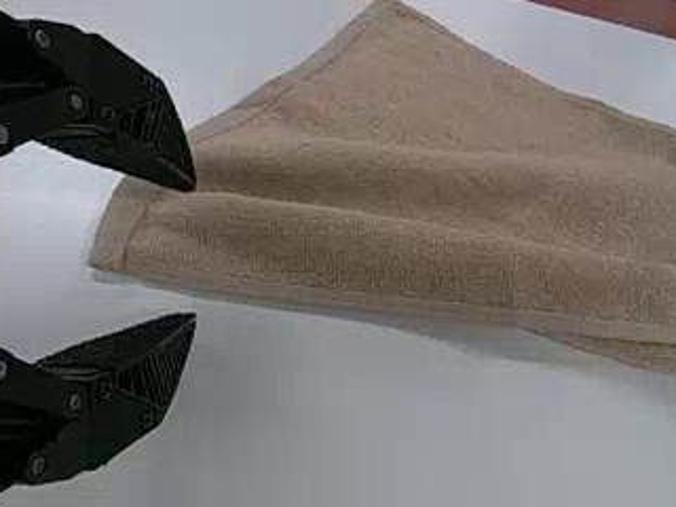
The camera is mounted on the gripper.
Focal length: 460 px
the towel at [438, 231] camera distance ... 24.5 centimetres
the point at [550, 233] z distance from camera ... 28.0 centimetres
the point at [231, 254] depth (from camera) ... 22.8 centimetres
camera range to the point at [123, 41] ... 29.5 centimetres
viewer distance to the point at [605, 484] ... 21.4 centimetres
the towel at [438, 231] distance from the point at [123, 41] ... 23.3 centimetres
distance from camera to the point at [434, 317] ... 24.0 centimetres
